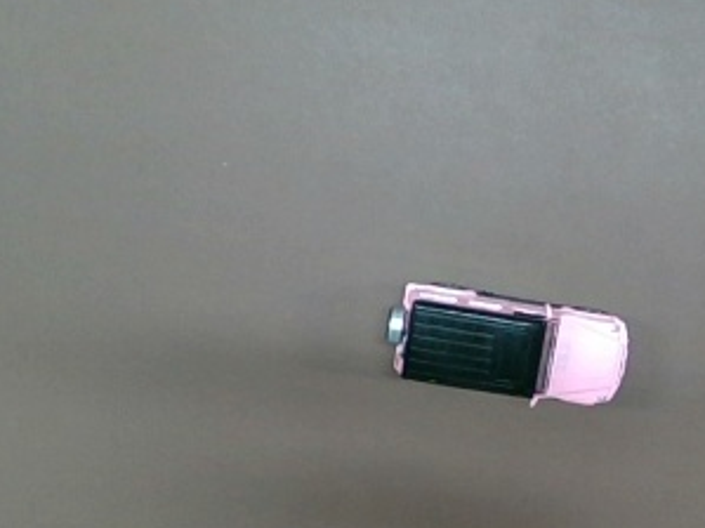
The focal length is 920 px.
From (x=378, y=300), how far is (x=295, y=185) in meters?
0.078

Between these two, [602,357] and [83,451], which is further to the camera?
[83,451]

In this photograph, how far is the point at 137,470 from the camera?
539mm

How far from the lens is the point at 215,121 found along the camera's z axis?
0.518 m

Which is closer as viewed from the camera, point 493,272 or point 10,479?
point 493,272

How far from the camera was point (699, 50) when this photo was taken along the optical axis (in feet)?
1.585

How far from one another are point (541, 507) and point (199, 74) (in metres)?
0.309

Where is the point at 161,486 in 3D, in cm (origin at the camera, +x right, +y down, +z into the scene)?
(-10.8, 12.9, 53.8)

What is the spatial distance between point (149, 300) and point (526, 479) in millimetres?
236

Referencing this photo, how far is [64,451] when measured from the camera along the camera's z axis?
21.39 inches

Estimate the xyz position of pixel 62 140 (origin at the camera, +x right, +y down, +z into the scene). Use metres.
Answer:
(-0.156, -0.067, 0.530)

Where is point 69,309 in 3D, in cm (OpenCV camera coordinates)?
(-15.6, 2.7, 53.7)

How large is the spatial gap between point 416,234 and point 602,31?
0.149m

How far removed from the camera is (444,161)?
0.505 metres

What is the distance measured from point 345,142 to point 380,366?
4.96 inches

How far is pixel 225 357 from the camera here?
528mm

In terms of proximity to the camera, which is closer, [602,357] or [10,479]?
[602,357]

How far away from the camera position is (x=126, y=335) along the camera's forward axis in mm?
534

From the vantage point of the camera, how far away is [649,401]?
0.501 metres

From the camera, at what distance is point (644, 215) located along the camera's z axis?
493mm

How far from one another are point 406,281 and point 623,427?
0.490 ft
